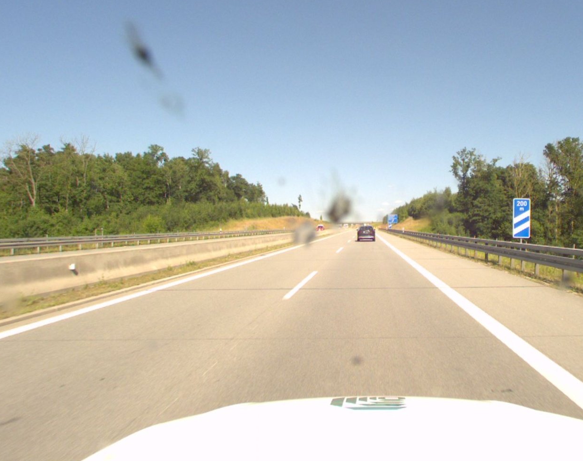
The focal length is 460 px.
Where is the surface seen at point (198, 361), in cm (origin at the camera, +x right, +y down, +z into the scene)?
(-100, 147, 549)

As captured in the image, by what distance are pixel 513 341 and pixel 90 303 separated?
8.72 m

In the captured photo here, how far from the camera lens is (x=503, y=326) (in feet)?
21.2

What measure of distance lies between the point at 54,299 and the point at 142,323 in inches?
157

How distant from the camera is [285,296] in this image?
407 inches

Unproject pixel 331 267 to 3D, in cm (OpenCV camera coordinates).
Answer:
(164, 135, 1732)

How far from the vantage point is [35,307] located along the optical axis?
9846 millimetres

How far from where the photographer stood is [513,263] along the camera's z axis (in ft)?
56.0

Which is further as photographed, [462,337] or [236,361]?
[462,337]

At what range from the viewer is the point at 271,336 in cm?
660

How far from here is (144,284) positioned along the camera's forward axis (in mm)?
13637

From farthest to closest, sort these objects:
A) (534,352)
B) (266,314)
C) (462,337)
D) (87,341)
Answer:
(266,314)
(87,341)
(462,337)
(534,352)

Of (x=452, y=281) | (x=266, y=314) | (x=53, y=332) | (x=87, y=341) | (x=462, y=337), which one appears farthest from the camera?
(x=452, y=281)

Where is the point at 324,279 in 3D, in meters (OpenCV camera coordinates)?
(1.05, 1.39, 13.30)

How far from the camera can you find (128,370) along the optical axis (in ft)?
17.5

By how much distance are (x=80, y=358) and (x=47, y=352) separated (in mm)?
667

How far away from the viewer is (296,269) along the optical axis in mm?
16710

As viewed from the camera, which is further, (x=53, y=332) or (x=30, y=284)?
(x=30, y=284)

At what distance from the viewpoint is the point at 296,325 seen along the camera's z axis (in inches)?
283

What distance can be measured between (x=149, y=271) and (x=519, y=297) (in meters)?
11.4

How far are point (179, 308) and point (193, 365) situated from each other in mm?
3953

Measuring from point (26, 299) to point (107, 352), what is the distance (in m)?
5.27
